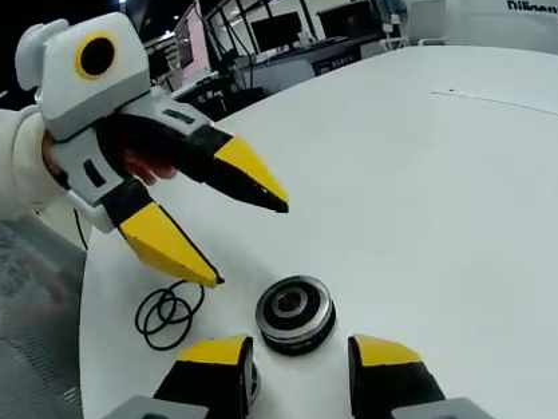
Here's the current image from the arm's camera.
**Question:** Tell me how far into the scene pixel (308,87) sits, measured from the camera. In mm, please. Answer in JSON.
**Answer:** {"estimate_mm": 681}

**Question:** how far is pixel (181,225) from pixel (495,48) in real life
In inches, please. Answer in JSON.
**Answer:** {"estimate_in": 40}

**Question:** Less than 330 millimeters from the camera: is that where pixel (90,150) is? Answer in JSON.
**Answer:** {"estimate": true}

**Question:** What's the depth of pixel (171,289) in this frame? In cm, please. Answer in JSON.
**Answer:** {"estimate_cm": 22}

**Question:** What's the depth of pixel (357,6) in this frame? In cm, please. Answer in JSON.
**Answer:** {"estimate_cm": 237}

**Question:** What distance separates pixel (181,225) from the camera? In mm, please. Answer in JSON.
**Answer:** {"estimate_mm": 300}

